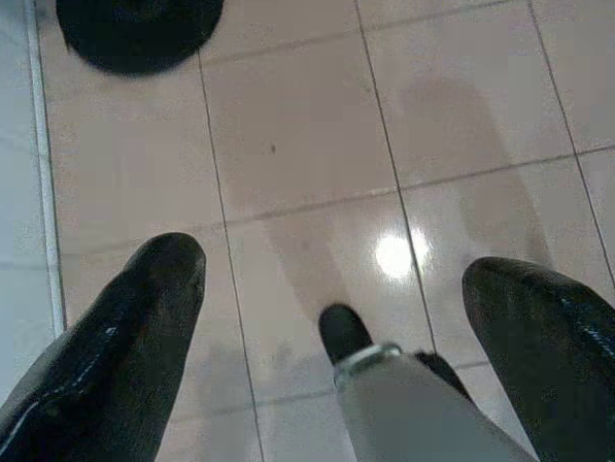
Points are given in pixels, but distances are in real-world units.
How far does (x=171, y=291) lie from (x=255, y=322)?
596mm

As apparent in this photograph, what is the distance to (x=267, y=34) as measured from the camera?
731 millimetres

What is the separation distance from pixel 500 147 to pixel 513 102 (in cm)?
8.1

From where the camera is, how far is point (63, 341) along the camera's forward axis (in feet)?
0.204

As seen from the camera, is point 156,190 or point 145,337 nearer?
point 145,337

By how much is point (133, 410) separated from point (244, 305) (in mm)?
608

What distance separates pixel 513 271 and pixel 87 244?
2.421 feet

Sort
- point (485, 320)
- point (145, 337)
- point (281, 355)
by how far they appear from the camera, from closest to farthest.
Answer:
point (145, 337) → point (485, 320) → point (281, 355)

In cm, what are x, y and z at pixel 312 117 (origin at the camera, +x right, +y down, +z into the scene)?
(0.9, -19.0, 70.0)

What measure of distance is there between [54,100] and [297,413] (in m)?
0.672

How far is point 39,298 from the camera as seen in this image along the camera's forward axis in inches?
25.02

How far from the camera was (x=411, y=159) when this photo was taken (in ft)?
2.211

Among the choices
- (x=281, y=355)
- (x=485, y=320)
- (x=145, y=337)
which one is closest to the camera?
(x=145, y=337)

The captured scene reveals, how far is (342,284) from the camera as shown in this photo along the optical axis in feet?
2.158

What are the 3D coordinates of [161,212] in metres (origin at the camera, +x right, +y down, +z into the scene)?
(-0.243, -0.030, 0.700)

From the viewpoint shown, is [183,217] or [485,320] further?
[183,217]

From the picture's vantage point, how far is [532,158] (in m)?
0.659

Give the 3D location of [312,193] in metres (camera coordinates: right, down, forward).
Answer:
(0.009, -0.061, 0.681)

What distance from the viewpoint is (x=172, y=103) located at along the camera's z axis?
0.727 m

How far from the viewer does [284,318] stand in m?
0.658

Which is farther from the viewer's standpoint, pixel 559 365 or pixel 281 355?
pixel 281 355

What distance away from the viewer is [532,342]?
2.98 inches

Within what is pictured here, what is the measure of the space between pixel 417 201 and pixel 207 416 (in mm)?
468
